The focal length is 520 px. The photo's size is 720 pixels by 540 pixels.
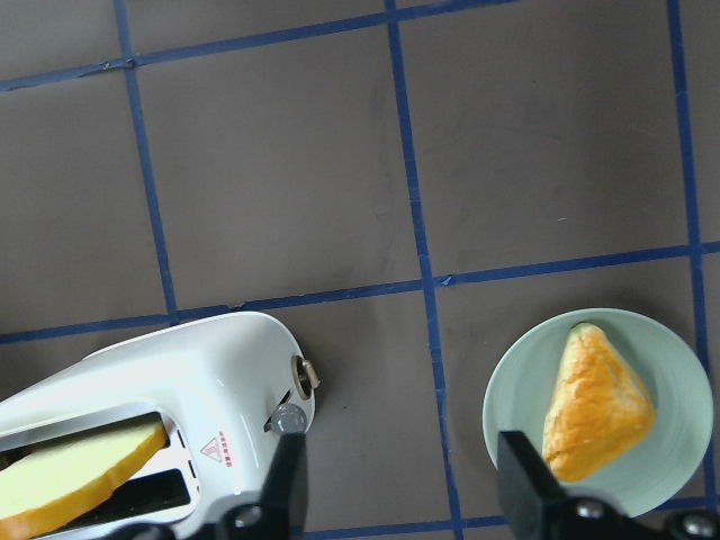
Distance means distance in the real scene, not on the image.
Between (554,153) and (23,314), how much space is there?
52.7 centimetres

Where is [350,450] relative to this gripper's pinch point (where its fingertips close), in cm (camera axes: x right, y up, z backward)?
(-2.3, -11.7, -34.6)

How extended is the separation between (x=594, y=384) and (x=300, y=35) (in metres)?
0.393

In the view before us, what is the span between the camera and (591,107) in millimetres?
451

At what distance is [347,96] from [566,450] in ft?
1.193

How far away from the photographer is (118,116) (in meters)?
0.483

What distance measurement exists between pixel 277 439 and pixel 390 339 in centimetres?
16.3

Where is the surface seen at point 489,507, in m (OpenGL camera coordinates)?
(0.122, -0.229, -0.502)

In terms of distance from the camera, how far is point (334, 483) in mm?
512

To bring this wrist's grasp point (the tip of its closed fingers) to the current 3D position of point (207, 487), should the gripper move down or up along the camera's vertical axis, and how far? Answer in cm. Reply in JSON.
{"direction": "down", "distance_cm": 8.6}

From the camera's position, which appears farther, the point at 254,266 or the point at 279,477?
the point at 254,266

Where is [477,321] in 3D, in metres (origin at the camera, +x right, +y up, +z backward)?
(0.106, -0.047, -0.482)

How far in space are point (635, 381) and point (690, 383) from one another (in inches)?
2.21

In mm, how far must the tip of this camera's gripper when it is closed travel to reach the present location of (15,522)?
232

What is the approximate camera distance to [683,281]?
0.463 meters

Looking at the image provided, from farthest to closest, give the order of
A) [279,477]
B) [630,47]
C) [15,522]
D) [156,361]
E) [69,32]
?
[69,32] → [630,47] → [156,361] → [15,522] → [279,477]

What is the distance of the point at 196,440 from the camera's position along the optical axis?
341mm

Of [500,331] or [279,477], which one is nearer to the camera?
[279,477]

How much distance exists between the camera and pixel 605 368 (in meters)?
0.441

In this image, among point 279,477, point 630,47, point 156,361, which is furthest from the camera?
point 630,47

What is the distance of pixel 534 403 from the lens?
0.481 metres

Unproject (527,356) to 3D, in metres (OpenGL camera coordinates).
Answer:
(0.148, -0.077, -0.471)

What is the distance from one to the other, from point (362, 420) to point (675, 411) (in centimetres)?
28.3

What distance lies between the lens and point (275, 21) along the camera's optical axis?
462mm

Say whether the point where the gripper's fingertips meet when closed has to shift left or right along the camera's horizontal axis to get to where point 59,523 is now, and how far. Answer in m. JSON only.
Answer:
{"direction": "left", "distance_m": 0.171}

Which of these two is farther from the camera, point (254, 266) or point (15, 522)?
point (254, 266)

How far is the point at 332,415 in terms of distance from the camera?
1.653ft
